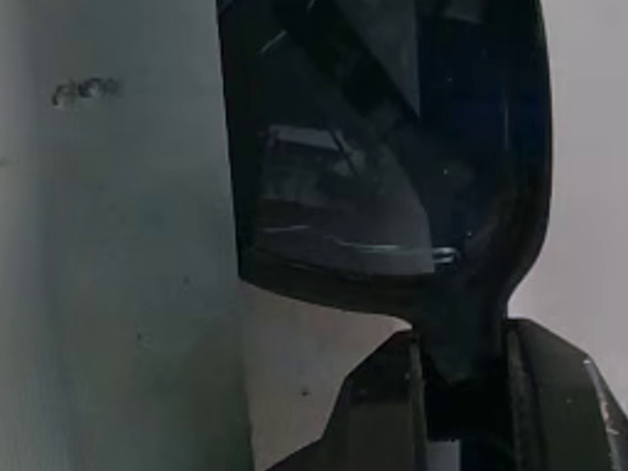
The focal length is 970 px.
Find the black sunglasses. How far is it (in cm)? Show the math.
Pixel: (376, 131)
Edge pixels: (230, 141), (550, 114)
Size in the image = sqrt((550 - 230)^2 + (141 - 114)^2) = 321 px
Real size: about 4.4 cm
Depth = focal length * real size / size in the image = 970 * 4.4 / 321 = 13.3 cm
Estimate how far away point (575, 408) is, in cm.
10.6
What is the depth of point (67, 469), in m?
0.148
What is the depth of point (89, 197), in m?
0.134
